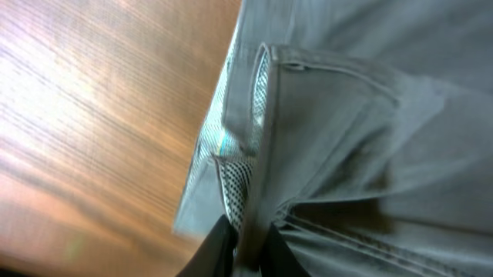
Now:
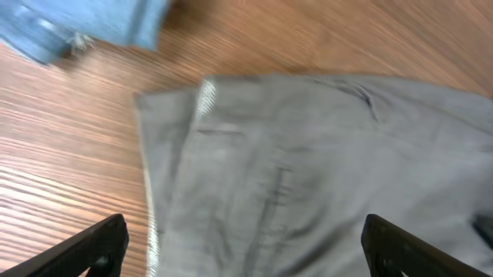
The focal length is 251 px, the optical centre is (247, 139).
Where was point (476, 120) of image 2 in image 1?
out of view
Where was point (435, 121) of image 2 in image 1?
out of view
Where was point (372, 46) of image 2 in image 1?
out of view
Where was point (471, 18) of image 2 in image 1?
out of view
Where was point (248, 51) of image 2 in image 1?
out of view
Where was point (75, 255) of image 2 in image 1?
on the gripper
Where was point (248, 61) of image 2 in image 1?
out of view
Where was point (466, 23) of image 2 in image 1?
out of view
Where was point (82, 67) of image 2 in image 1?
out of view
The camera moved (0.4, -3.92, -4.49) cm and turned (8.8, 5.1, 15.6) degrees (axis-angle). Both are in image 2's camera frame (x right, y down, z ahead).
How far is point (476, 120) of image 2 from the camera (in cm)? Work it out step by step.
Match in image 1: out of view, so can't triangulate
Estimated depth ≈ 33.2 cm
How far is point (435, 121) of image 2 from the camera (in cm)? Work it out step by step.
Match in image 1: out of view, so can't triangulate
Estimated depth ≈ 31.2 cm
